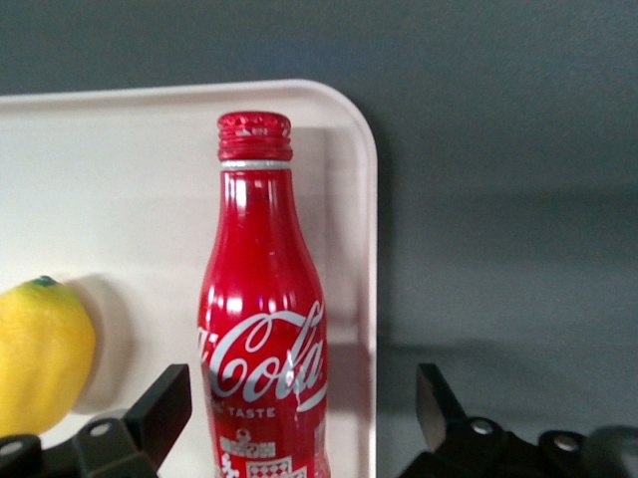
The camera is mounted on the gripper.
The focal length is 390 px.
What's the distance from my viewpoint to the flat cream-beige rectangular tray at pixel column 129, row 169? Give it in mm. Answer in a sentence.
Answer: Along the camera's viewing axis, the flat cream-beige rectangular tray at pixel column 129, row 169 is 193 millimetres out.
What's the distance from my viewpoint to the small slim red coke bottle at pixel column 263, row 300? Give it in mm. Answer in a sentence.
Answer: Along the camera's viewing axis, the small slim red coke bottle at pixel column 263, row 300 is 134 millimetres out.
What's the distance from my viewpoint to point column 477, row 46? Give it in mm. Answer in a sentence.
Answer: Along the camera's viewing axis, point column 477, row 46 is 164 millimetres out.
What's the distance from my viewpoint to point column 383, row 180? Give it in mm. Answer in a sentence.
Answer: Along the camera's viewing axis, point column 383, row 180 is 177 millimetres out.
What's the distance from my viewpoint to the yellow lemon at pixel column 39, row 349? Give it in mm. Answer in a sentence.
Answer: Along the camera's viewing axis, the yellow lemon at pixel column 39, row 349 is 168 millimetres out.
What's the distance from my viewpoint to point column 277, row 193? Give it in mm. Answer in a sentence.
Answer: Along the camera's viewing axis, point column 277, row 193 is 141 millimetres out.
